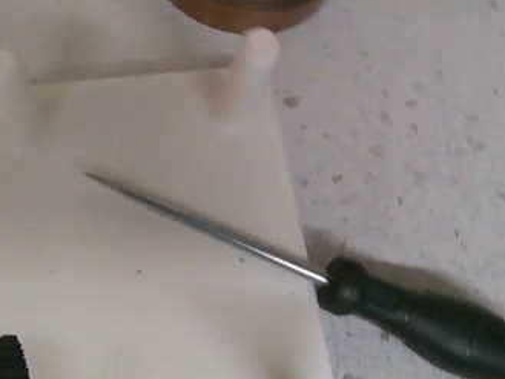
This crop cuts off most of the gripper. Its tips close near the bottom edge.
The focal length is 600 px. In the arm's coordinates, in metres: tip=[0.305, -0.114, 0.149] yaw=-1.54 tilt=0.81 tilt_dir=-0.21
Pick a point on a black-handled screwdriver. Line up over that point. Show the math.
Black-handled screwdriver: pixel (450, 332)
Going straight down, the gripper lands at: (189, 377)
Error right in the image ≈ 0.099 m
Error up in the image ≈ 0.016 m
Image right, in the arm's axes = (cos(yaw), sin(yaw)) = (cos(-1.54), sin(-1.54)) = (0.031, -1.000)
Image up, in the arm's axes = (-sin(yaw), cos(yaw)) = (1.000, 0.031)
Move = error right · image right + error up · image up = 0.099 · (0.031, -1.000) + 0.016 · (1.000, 0.031) = (0.019, -0.099) m
Goal = tip + move = (0.305, -0.114) + (0.019, -0.099) = (0.324, -0.213) m
Length of the move = √(0.019² + (-0.099)²) = 0.101 m
Lined up already (within 0.02 m)? 0.101 ≥ 0.02, so no
